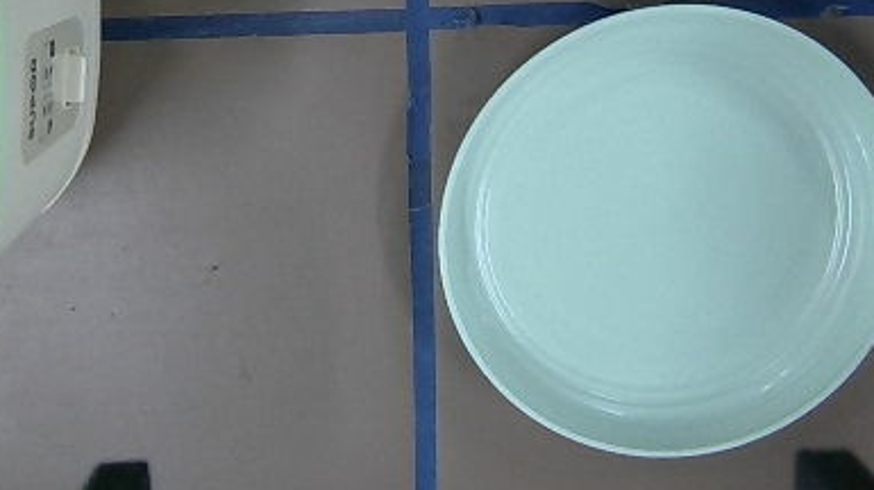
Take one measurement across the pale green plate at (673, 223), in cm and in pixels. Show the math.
Actual size ~ 20.1 cm
Edge pixels: (675, 7), (675, 454)
Size in the image = 454 - 7 = 447 px
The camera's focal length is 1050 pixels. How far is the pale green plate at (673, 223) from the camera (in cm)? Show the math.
Depth = focal length * actual size / size in the image = 1050 * 20.1 / 447 = 47.2 cm
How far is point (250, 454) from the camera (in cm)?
49.2
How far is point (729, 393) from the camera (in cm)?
47.4
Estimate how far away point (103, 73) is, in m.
0.459
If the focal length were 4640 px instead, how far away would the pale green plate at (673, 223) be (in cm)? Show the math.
Depth = focal length * actual size / size in the image = 4640 * 20.1 / 447 = 208.6 cm
